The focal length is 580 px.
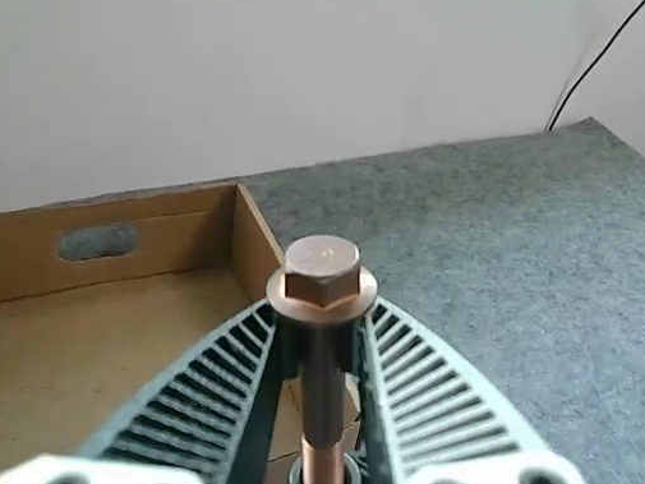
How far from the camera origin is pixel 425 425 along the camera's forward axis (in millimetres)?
84

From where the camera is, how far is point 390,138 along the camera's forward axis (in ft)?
1.866

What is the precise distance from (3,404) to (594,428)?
0.331 m

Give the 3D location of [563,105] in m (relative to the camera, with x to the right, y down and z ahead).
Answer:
(0.283, -0.160, 0.664)

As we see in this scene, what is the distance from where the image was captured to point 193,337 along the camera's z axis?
0.362 meters

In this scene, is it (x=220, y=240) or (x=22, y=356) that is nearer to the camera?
(x=22, y=356)

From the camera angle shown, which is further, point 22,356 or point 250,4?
point 250,4

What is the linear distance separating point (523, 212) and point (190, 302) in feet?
1.049

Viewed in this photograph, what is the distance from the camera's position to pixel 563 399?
1.188ft

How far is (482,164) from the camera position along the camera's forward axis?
606 mm

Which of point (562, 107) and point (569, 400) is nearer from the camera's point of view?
point (569, 400)

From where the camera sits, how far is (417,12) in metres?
0.489

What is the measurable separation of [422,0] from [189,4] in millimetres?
203

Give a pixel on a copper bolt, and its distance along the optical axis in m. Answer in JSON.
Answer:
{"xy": [321, 279], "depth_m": 0.105}

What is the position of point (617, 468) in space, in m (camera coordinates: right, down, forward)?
(0.166, 0.127, 0.327)

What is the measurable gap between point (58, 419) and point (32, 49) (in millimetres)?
227

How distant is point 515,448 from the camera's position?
0.254 ft

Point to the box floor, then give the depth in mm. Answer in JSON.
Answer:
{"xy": [44, 358], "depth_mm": 335}

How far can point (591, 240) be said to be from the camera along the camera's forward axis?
1.685 ft
